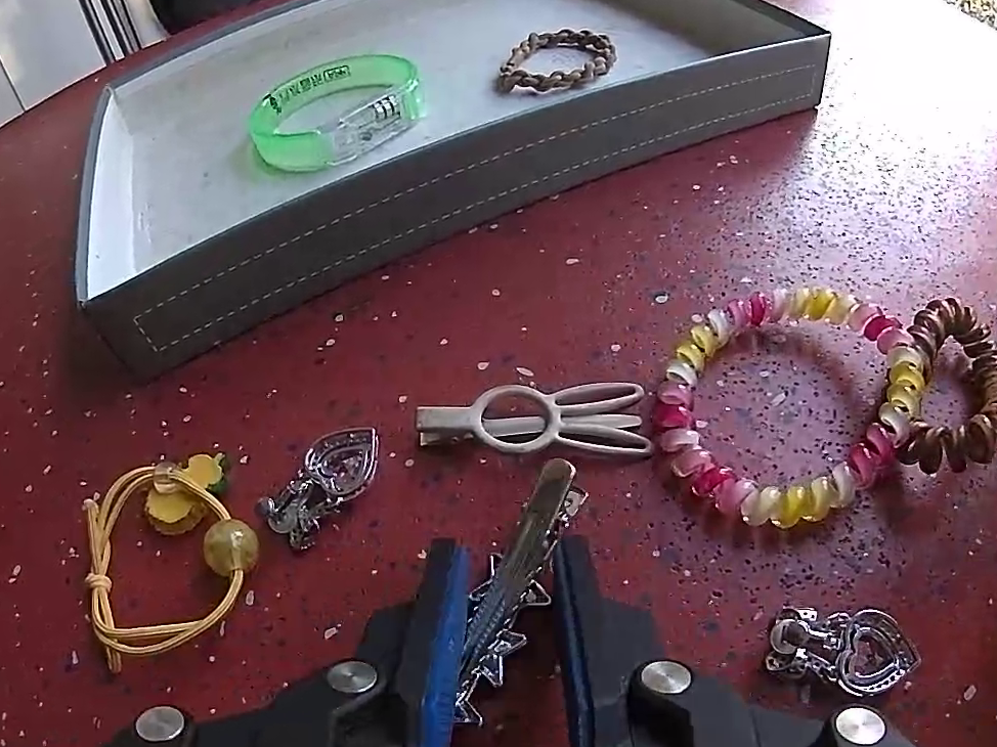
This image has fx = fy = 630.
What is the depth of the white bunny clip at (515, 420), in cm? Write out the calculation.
Actual span ≈ 5.3 cm
Edges: (415, 420), (642, 420)
Apparent span = 642 - 415 = 227 px
Depth = focal length * actual span / apparent span = 630 * 5.3 / 227 = 14.7 cm
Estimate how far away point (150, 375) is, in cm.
17.0
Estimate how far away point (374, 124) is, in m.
0.22
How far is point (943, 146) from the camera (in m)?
0.21
